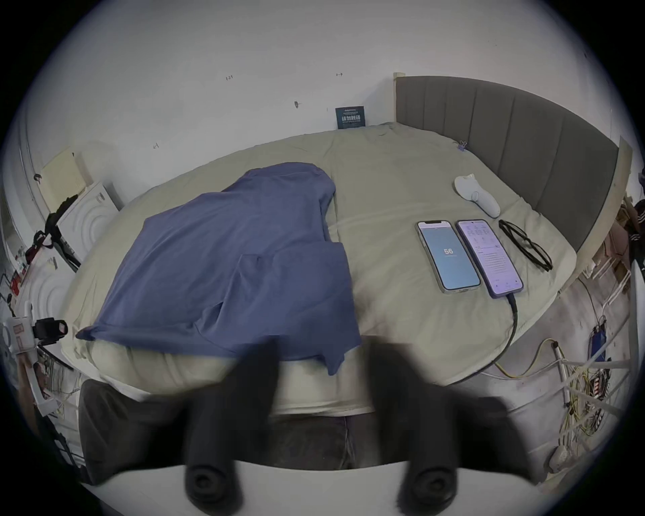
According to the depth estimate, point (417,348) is 18.5 cm from the camera.
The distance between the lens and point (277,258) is 27.5 cm.
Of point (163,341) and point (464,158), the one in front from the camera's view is point (163,341).
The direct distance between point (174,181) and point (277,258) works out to 107.1 cm.
